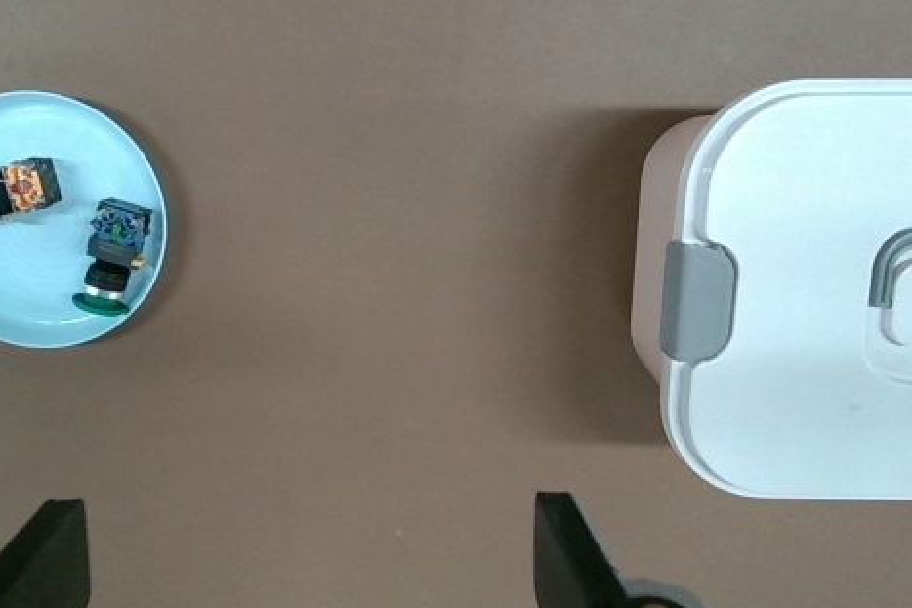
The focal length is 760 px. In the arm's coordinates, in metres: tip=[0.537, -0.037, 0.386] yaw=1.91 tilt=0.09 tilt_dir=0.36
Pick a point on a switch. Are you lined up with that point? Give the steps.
Switch: pixel (114, 251)
Going straight down, the gripper lands at: (348, 211)
Gap right in the image ≈ -0.163 m
Gap up in the image ≈ -0.019 m
Image right, in the arm's axes = (cos(yaw), sin(yaw)) = (cos(1.91), sin(1.91)) = (-0.333, 0.943)
Image up, in the arm's axes = (-sin(yaw), cos(yaw)) = (-0.943, -0.333)
Move = gap right × image right + gap up × image up = -0.163 × (-0.333, 0.943) + (-0.019) × (-0.943, -0.333) = (0.072, -0.147) m
Goal = tip + move = (0.537, -0.037) + (0.072, -0.147) = (0.609, -0.184) m
Length of the move = √(0.072² + (-0.147)²) = 0.164 m
Lined up (within 0.02 m)? 0.164 ≥ 0.02, so no
